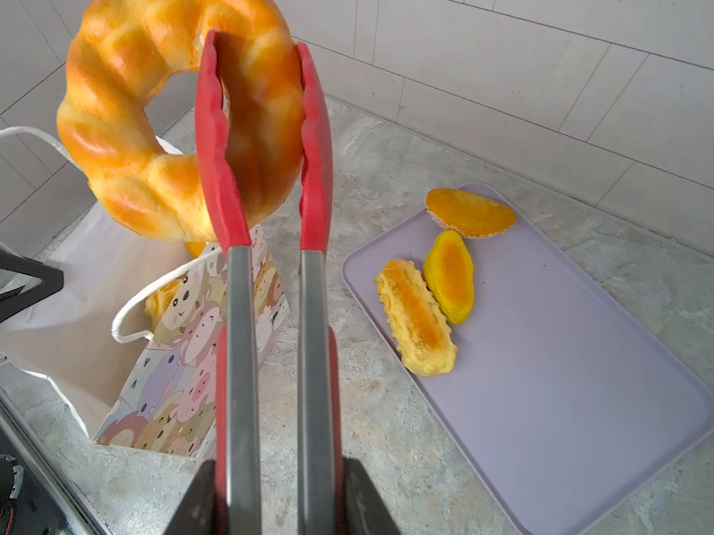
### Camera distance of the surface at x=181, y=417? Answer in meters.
0.310 meters

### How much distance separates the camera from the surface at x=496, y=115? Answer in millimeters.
627 millimeters

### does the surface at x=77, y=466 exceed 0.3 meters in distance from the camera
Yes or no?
yes

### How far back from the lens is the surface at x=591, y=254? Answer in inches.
23.5 inches

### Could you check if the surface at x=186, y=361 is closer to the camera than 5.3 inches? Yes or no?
no

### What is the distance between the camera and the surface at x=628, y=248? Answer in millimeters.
605 millimeters

